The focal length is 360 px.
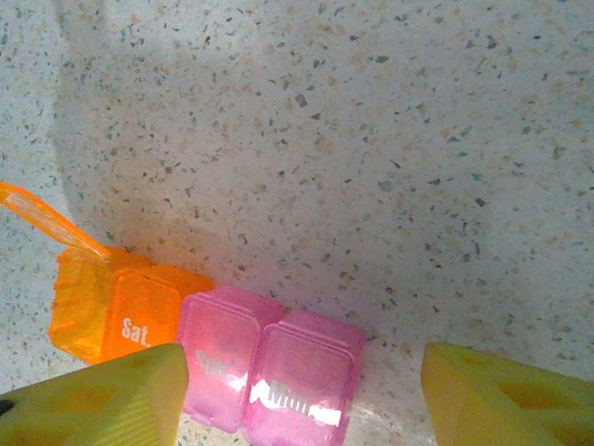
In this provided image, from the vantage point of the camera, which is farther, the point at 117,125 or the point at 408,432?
the point at 117,125

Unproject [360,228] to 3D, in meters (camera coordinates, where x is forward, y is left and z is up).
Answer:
(0.117, -0.020, 0.000)

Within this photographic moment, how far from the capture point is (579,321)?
9.8 cm

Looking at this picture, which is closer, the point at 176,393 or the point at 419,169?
the point at 176,393

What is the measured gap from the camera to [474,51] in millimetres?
103

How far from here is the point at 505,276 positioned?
10.4 centimetres

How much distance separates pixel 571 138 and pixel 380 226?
0.056 meters

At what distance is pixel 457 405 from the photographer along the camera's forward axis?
0.075 metres

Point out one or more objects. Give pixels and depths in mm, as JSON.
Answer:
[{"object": "containers", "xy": [218, 345], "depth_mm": 103}]

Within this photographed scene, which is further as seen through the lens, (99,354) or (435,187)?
(99,354)

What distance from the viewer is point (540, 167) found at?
0.099 meters

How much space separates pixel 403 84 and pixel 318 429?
10.3cm

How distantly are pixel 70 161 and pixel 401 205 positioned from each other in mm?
142

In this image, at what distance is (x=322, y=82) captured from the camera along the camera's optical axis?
4.68 inches

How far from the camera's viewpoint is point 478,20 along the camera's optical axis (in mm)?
103

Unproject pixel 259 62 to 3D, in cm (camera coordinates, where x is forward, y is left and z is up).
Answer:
(12.6, 1.4, 5.7)

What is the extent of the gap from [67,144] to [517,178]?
175 mm

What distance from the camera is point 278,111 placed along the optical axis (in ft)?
0.409
